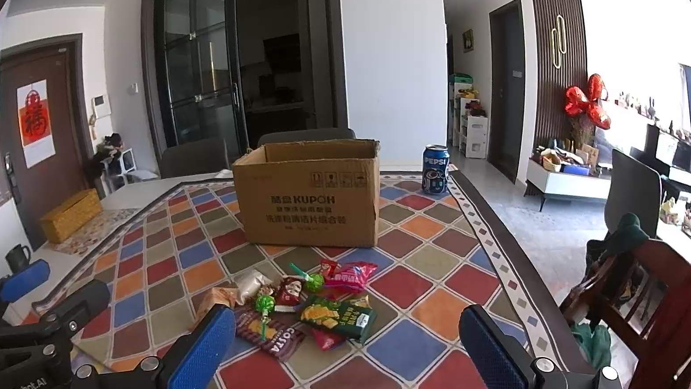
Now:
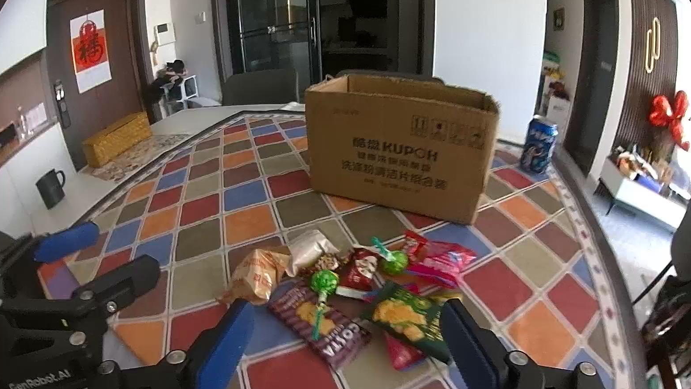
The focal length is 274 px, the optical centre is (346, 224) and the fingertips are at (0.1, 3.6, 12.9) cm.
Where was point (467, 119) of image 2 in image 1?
[350, 167]
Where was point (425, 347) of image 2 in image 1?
[340, 331]
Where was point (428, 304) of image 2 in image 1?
[340, 304]
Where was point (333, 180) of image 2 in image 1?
[262, 232]
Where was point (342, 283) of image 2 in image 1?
[277, 302]
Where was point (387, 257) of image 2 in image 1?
[305, 278]
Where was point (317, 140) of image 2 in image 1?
[245, 203]
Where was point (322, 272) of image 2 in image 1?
[262, 297]
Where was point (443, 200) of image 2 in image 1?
[346, 231]
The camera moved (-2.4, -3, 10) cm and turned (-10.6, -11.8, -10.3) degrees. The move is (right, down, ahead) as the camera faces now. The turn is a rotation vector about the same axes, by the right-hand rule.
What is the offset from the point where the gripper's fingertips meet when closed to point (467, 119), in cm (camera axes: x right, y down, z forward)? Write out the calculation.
In image 1: (350, 167)
Lens distortion: too large to triangulate
Depth ≈ 24.3 cm
Right of the camera ≈ 12.2 cm
Down from the camera ≈ -10.6 cm
From the fingertips = (right, down, depth) - fingertips = (12.2, -10.6, 24.3) - (0.1, 3.6, 12.9) = (12.1, -14.2, 11.4) cm
If I closed now, would that point be between the fingertips? no
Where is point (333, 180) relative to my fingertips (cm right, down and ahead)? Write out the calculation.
In image 1: (262, 232)
Lens distortion: small
Corrected for the turn = (262, 232) rotated by (10.6, 11.8, 10.3) degrees = (324, 172)
Parallax in x = 324 - 333 = -9 px, too small to triangulate
Depth ≈ 36.6 cm
Right of the camera ≈ -1.9 cm
Down from the camera ≈ -5.8 cm
From the fingertips = (right, down, depth) - fingertips = (-1.9, -5.8, 36.6) - (0.1, 3.6, 12.9) = (-2.0, -9.4, 23.7) cm
If I closed now, would that point be between the fingertips? no
